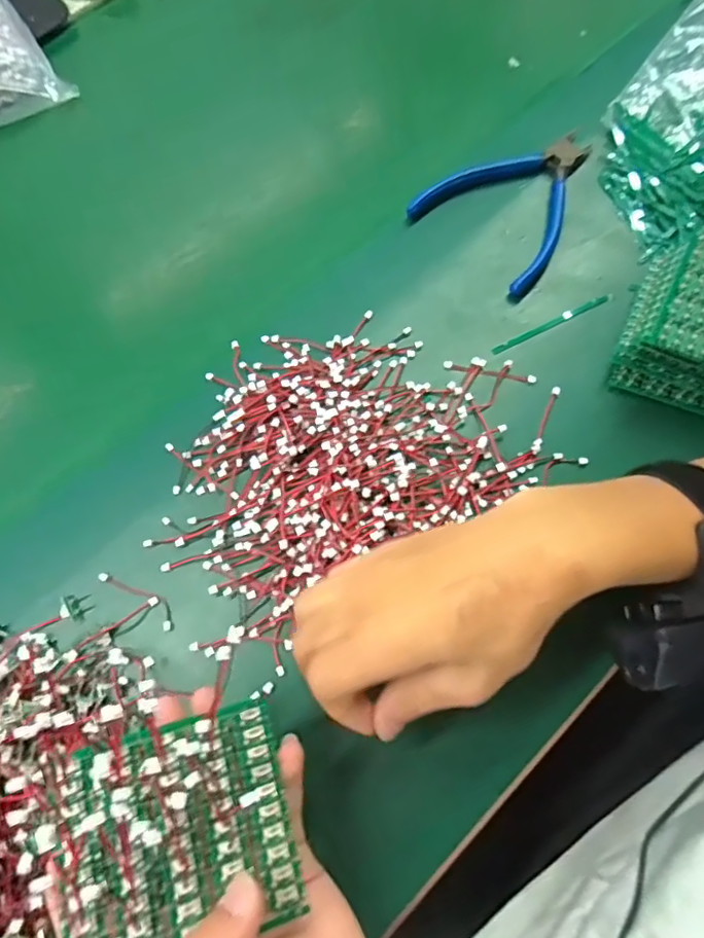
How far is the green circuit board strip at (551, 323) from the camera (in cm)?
38.0
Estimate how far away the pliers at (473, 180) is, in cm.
41.6
